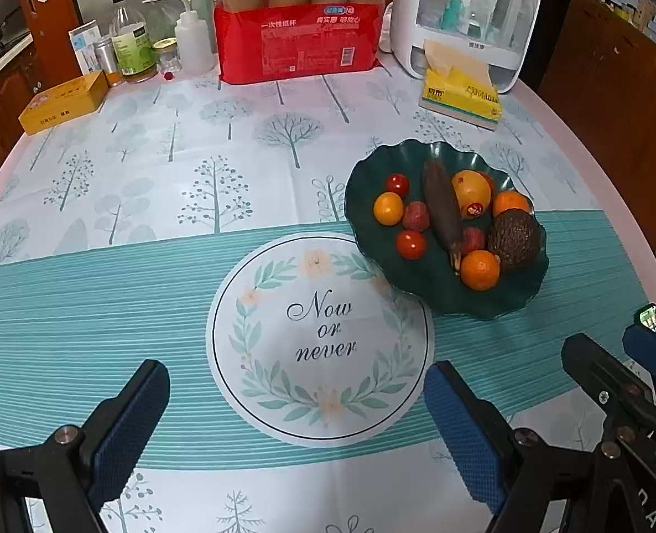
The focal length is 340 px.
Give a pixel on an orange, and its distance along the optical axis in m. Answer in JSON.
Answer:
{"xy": [480, 269], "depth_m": 0.299}

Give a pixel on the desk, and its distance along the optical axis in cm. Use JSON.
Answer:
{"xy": [84, 284], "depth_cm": 29.4}

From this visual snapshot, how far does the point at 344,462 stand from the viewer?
236 mm

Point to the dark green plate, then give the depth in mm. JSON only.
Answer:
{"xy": [363, 185], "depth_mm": 369}

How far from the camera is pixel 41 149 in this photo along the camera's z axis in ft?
1.371

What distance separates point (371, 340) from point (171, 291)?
0.194m

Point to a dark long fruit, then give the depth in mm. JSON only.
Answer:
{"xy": [441, 215], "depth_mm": 311}

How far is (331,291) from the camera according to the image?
0.316 m

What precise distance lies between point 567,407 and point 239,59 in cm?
64.2

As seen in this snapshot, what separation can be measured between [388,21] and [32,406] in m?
0.906

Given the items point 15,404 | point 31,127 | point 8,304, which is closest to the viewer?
point 15,404

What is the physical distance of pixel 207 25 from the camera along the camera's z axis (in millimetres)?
474

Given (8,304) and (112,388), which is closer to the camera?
(112,388)

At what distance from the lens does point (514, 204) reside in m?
0.343

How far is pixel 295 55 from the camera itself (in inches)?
19.13

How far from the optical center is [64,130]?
1.462 ft

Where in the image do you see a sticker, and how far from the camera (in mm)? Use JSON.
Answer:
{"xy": [475, 210], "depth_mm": 343}

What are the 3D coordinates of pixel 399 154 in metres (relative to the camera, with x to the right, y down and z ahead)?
(0.091, -0.138, 0.400)

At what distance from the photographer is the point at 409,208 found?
339 millimetres

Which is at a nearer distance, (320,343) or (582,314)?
(320,343)

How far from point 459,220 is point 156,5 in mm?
624

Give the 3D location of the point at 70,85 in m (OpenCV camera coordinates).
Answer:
(-0.497, -0.368, 0.458)

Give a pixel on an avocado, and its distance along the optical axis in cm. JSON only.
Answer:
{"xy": [513, 241], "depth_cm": 30.0}
